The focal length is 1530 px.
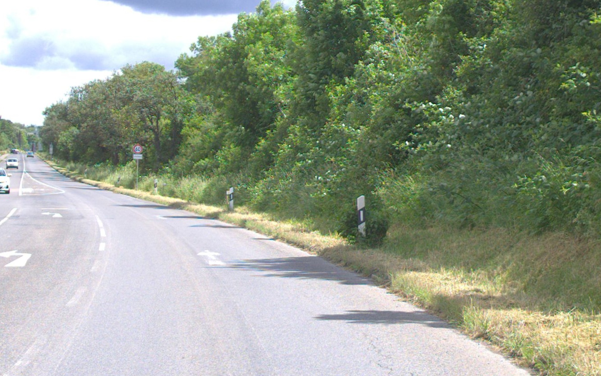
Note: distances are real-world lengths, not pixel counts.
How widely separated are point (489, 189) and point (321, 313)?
892 cm

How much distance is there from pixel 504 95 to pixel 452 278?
39.8ft

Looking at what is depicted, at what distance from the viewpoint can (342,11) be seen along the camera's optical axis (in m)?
51.4

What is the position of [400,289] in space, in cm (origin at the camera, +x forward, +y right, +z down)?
(1901, 124, 124)

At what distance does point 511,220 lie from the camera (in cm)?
2263

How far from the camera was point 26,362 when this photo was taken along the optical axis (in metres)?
11.8

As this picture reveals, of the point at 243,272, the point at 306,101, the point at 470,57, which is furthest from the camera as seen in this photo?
the point at 306,101

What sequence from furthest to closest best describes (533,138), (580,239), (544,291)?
(533,138)
(580,239)
(544,291)

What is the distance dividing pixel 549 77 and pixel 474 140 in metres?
4.53

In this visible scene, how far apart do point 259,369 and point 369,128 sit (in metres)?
32.1

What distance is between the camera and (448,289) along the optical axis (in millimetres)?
16848

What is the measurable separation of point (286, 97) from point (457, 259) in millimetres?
43164

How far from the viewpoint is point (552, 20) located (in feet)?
81.6

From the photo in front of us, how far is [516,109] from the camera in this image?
27283 mm

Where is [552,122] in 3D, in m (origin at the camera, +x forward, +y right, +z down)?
(22.95, 3.77, -0.97)

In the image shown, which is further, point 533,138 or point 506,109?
point 506,109

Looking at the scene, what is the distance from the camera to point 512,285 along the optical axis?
17054 mm

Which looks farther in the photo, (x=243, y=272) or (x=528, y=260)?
(x=243, y=272)

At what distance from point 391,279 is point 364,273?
1.55m

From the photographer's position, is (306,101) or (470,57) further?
(306,101)

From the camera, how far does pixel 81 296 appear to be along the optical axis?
1773 cm

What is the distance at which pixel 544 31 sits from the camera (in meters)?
25.5

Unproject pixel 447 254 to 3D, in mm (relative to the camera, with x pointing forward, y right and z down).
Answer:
(22617, 2167, 974)
